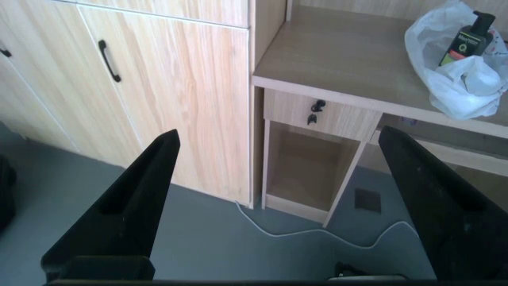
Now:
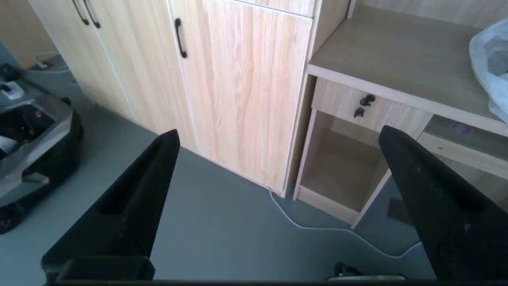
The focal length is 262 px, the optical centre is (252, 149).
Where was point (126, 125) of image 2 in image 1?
[69, 157]
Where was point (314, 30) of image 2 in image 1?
[253, 40]
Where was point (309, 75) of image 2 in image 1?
[256, 87]
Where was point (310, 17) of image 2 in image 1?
[246, 27]
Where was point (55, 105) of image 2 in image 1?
out of view
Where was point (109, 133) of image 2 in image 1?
[50, 169]
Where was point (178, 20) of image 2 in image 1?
[102, 42]
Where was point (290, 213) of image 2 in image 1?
[261, 223]
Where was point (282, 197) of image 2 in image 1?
[251, 208]
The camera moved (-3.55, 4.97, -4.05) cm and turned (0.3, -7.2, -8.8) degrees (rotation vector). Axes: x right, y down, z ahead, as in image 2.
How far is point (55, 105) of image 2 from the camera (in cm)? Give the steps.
In image 1: out of view, so can't triangulate
Depth ~ 108.6 cm
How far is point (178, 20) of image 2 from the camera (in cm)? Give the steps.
In image 1: (102, 42)
Lens distortion: small
Without the rotation = (102, 42) rotated by (-0.3, 7.2, 8.8) degrees = (160, 32)
Parallax in x = 160 - 178 = -18 px
Pixels from centre = 160 - 252 = -92 px
Depth = (focal length * move right - pixels from centre * move ahead) / parallax = (262 * (-3.55) - (-92) * (-4.05)) / (-18) = (-930.1 - 372.6) / (-18) = -1302.7 / (-18) = 72.4 cm
